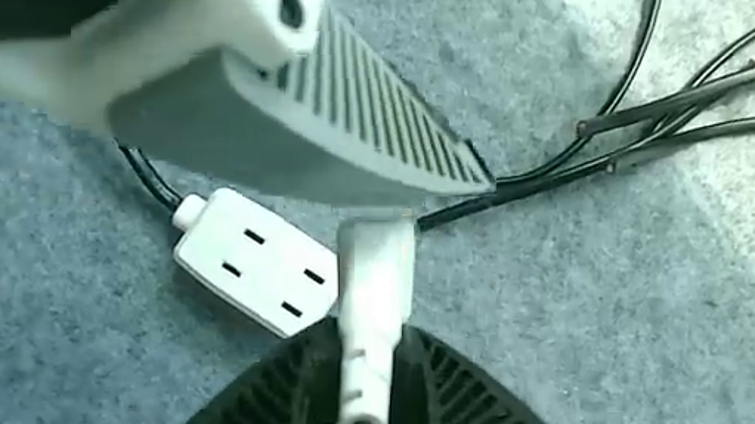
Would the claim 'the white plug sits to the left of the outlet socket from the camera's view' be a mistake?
yes

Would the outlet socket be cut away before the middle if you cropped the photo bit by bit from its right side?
no

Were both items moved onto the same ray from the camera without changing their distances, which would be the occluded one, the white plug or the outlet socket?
the outlet socket

